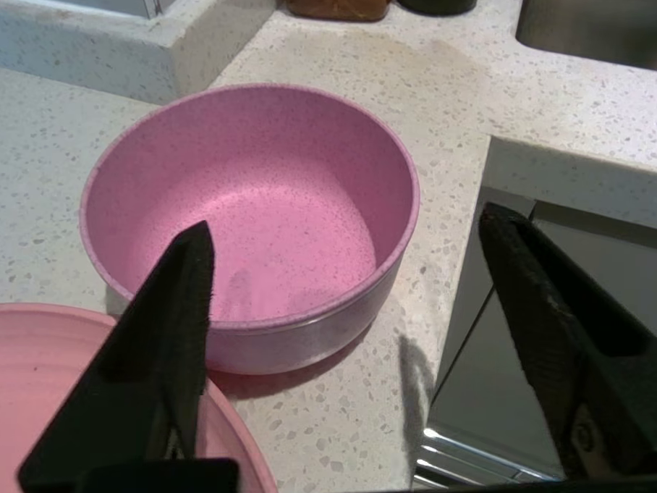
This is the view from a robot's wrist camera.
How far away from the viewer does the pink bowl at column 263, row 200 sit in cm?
23.4 cm.
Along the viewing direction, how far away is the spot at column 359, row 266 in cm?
20.7 cm.
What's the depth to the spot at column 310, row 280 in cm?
20.6 cm.
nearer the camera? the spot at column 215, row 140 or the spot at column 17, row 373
The spot at column 17, row 373.
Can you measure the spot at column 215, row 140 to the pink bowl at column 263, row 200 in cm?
3.6 cm.
